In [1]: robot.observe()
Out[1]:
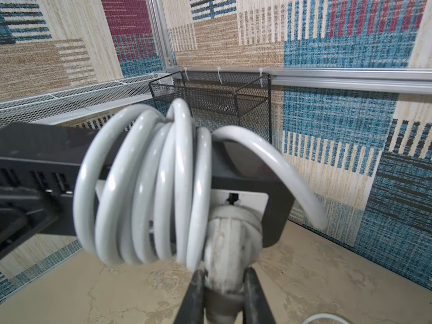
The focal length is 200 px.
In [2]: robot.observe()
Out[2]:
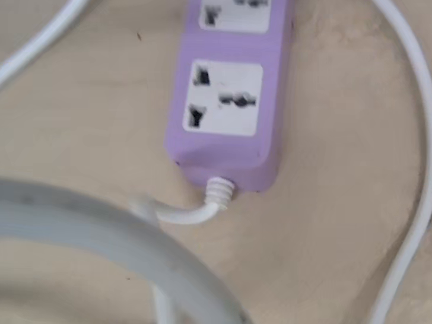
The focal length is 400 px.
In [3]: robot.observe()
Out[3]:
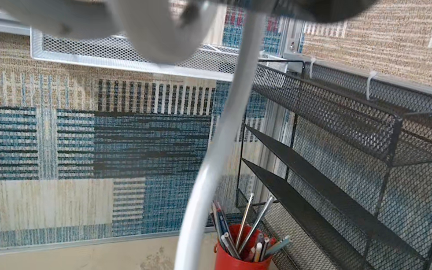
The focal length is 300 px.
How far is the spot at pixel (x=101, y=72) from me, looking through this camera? 22.8 inches.
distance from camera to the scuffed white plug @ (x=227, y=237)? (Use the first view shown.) 3.6 inches.
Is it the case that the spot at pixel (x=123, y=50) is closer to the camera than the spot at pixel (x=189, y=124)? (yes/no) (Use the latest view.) Yes.
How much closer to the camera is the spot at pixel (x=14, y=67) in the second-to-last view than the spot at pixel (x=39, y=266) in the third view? 10.8 inches.
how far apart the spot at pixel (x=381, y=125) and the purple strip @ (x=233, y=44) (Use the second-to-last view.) 3.3 inches.
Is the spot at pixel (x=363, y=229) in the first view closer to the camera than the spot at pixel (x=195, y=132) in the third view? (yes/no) Yes.
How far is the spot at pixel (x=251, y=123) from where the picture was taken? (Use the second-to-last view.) 7.4 inches.
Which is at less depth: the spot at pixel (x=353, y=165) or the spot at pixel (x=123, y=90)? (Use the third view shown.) The spot at pixel (x=353, y=165).
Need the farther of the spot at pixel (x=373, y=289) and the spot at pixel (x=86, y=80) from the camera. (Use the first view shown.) The spot at pixel (x=86, y=80).
